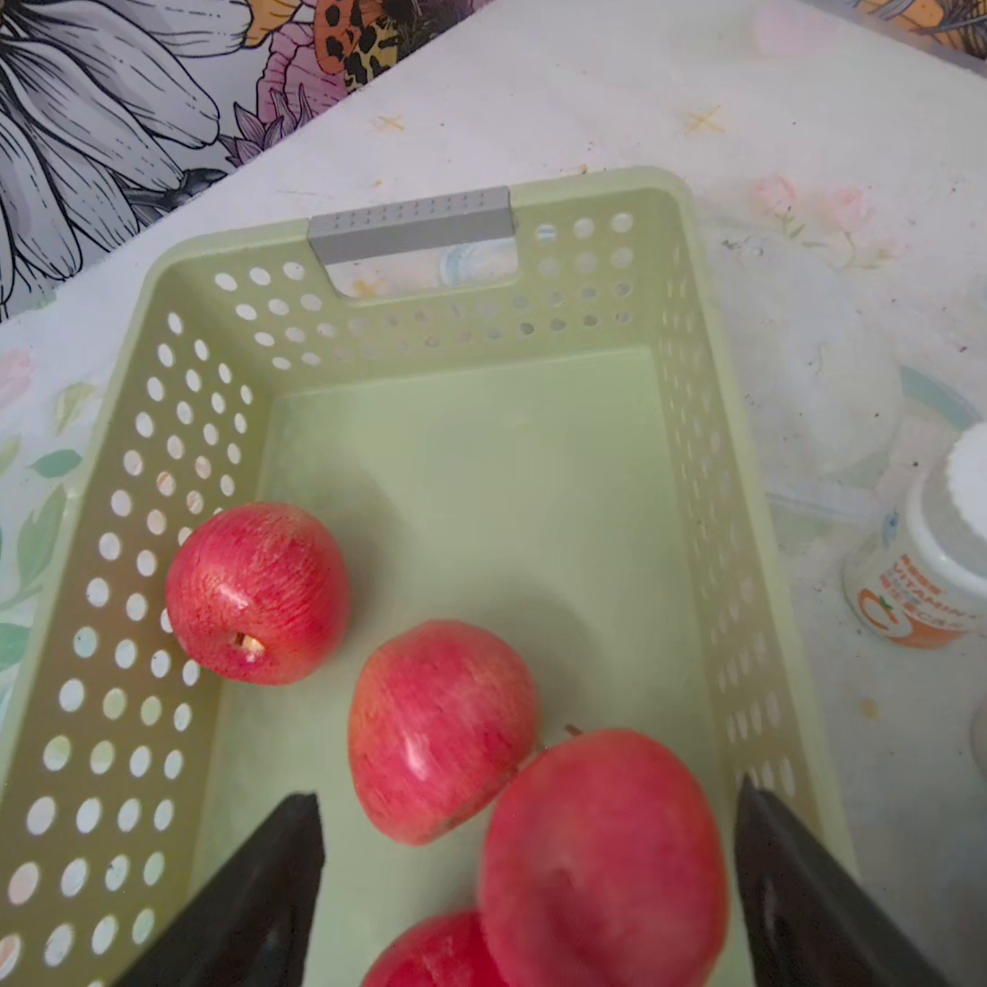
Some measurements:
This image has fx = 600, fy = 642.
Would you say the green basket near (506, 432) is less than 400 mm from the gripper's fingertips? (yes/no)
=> Yes
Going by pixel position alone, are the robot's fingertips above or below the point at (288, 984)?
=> The robot's fingertips appear above the point at (288, 984) in the image.
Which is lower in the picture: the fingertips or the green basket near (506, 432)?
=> In the picture, the fingertips appear lower than the green basket near (506, 432).
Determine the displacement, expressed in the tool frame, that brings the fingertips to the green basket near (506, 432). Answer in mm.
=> Go 13 mm left, 21 mm down and 193 mm forward.
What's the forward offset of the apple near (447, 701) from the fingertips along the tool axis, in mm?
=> Around 68 mm forward.
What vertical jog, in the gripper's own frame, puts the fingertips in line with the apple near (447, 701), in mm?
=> In the gripper frame, the vertical correction needed to align with the apple near (447, 701) is 47 mm down.
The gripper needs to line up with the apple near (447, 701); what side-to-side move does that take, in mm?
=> Maybe 25 mm left.
